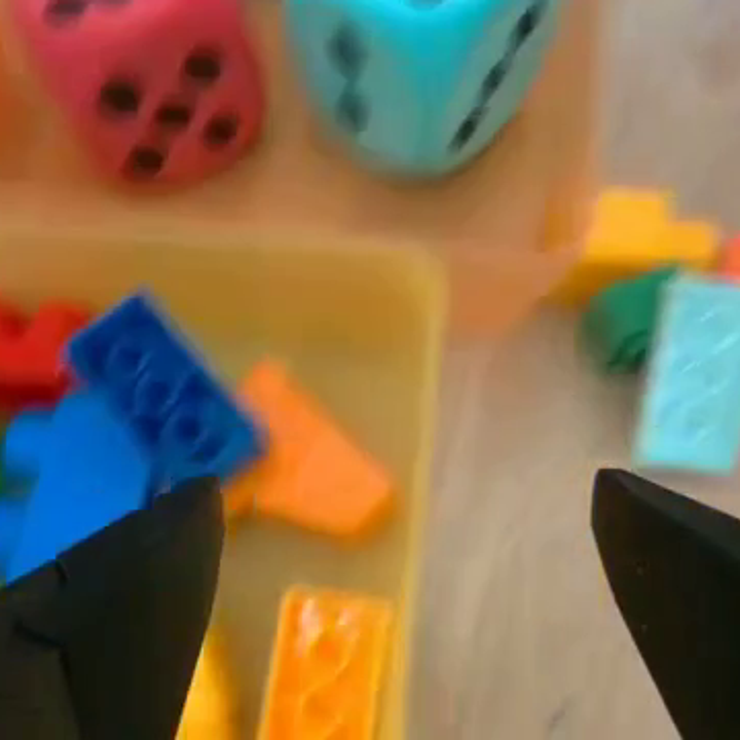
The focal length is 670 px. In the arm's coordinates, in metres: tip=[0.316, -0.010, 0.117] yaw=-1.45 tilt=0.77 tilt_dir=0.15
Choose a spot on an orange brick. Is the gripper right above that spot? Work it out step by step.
Orange brick: at (334, 662)
Where the gripper would land: (386, 588)
Offset right in the image ≈ -0.016 m
Offset up in the image ≈ -0.024 m
Image right, in the arm's axes = (cos(yaw), sin(yaw)) = (cos(-1.45), sin(-1.45)) = (0.121, -0.993)
Image up, in the arm's axes = (-sin(yaw), cos(yaw)) = (0.993, 0.121)
Move = offset right * image right + offset up * image up = -0.016 * (0.121, -0.993) + (-0.024) * (0.993, 0.121) = (-0.026, 0.013) m
Goal = tip + move = (0.316, -0.010) + (-0.026, 0.013) = (0.290, 0.003) m
Length of the move = sqrt((-0.026)^2 + 0.013^2) = 0.029 m
Lined up (within 0.02 m)? 0.029 >= 0.02, so no
